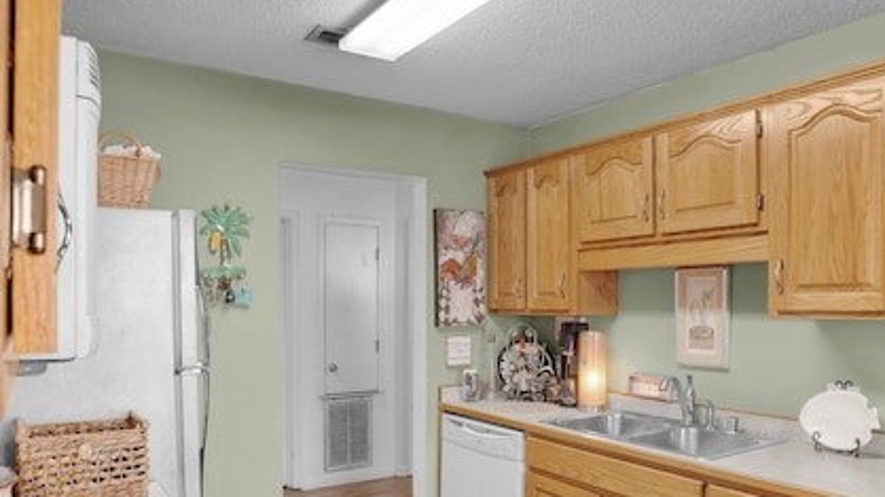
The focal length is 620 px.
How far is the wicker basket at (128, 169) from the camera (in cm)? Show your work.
Opposite edges: (124, 131), (124, 208)
True size: about 26.0 cm
Size in pixels = 208 - 131 = 77 px
Distance from the camera = focal length * true size / size in pixels = 620 * 26.0 / 77 = 209.4 cm
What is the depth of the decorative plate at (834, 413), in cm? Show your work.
Opposite edges: (813, 394), (860, 451)
True size: about 26.7 cm
Size in pixels = sqrt((860 - 813)^2 + (451 - 394)^2) = 74 px
Distance from the camera = focal length * true size / size in pixels = 620 * 26.7 / 74 = 223.7 cm
